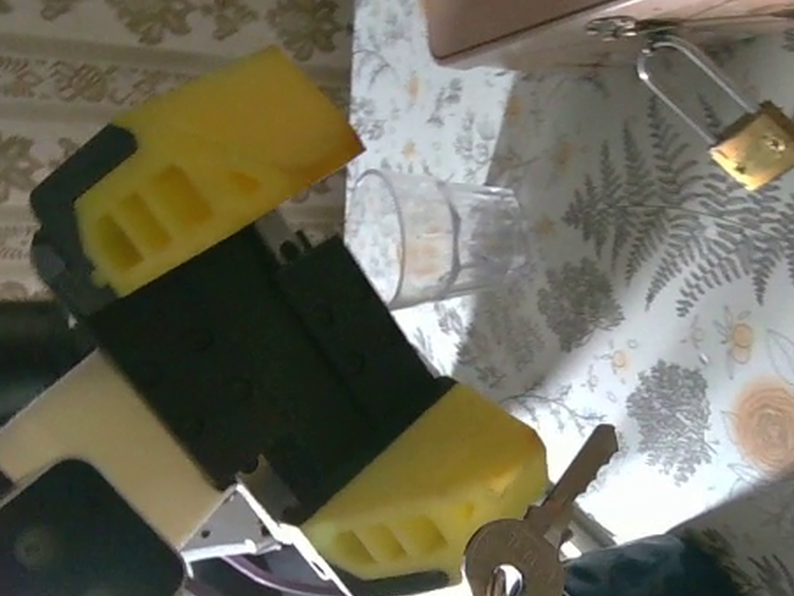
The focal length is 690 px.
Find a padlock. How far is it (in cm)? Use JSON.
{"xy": [763, 143], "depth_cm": 26.0}
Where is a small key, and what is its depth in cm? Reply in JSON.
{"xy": [524, 545], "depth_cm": 9.5}
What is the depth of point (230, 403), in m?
0.17
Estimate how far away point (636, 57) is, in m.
0.31
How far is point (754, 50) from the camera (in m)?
0.28
